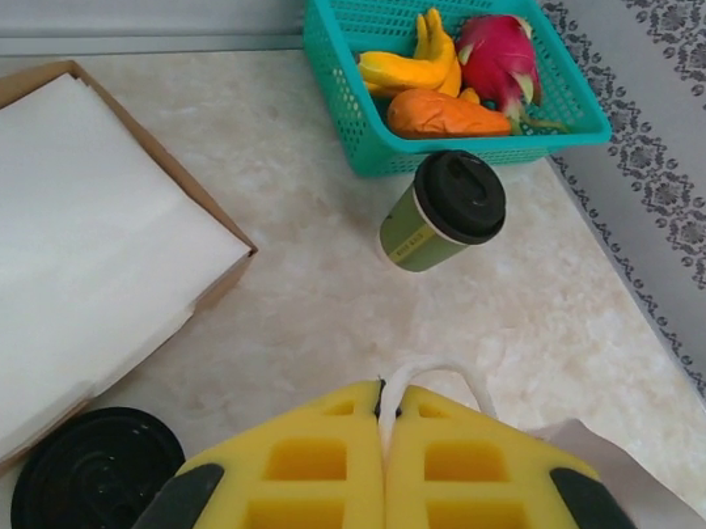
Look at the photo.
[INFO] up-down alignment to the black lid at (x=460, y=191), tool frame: down by 9 centimeters
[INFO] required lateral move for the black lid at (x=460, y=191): right
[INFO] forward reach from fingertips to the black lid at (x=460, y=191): 32 centimeters
